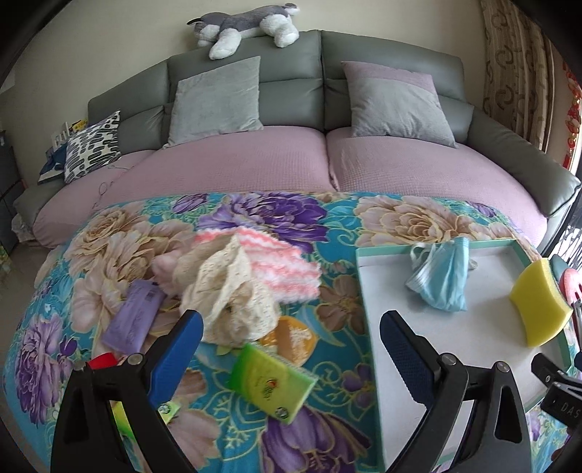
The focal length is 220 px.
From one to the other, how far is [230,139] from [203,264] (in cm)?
61.0

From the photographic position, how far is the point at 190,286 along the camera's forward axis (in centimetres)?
16.0

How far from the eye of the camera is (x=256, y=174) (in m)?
0.460

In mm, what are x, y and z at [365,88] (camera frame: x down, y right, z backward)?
(-570, 263, -603)

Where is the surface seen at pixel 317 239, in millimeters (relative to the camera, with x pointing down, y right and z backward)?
(-14, 37, -298)

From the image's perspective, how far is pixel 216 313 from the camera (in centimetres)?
15.3

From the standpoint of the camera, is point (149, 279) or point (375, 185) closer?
point (149, 279)

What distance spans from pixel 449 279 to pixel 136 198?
63.1cm

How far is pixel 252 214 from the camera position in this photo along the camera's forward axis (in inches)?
13.68

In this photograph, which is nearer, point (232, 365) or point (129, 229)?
point (232, 365)

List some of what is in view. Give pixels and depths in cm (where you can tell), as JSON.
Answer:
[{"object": "floral blanket", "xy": [327, 218], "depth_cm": 32.9}, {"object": "sofa", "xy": [236, 171], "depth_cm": 47.6}, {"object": "tray", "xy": [367, 309]}, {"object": "green tissue pack", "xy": [273, 382], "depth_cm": 14.9}, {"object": "cream lace cloth", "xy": [232, 301]}, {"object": "purple packet", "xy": [132, 316], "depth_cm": 20.0}]

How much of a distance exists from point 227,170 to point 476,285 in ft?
1.737

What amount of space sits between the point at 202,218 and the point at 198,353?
22.8cm

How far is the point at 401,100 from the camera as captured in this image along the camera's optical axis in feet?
1.887

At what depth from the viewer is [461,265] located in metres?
0.193

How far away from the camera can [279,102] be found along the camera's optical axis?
2.500 feet

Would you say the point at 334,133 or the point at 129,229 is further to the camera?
the point at 334,133

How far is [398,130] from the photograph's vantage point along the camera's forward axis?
605 millimetres
